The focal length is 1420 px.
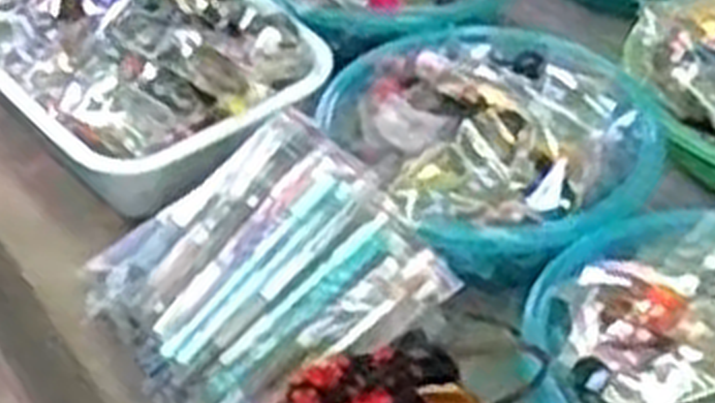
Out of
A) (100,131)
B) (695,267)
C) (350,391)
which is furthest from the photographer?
(100,131)

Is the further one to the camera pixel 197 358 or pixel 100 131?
pixel 100 131

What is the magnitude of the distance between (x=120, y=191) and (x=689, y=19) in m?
0.415

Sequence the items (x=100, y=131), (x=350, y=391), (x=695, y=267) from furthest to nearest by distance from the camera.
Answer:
1. (x=100, y=131)
2. (x=695, y=267)
3. (x=350, y=391)

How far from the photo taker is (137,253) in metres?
0.860

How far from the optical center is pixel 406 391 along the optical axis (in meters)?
0.759

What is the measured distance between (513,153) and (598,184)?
0.185 ft

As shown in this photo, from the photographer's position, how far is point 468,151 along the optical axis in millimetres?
919

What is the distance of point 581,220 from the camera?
0.912 metres

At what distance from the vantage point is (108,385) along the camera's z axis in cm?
91.0

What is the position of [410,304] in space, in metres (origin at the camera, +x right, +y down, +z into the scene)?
(0.031, 0.060, 0.839)

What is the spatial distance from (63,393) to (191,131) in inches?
10.13

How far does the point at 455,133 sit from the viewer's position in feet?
3.049

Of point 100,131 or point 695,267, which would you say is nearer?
point 695,267

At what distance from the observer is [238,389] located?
0.812 m

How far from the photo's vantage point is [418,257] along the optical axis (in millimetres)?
852

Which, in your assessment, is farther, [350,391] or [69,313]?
[69,313]

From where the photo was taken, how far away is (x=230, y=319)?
31.89 inches

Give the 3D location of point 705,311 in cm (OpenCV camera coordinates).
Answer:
(19.6, 6.2, 82.4)

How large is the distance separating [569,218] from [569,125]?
2.69 inches

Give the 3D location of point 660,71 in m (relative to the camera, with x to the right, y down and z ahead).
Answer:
(0.208, -0.090, 1.008)

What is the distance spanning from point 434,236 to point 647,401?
0.609ft

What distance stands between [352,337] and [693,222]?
0.230 metres
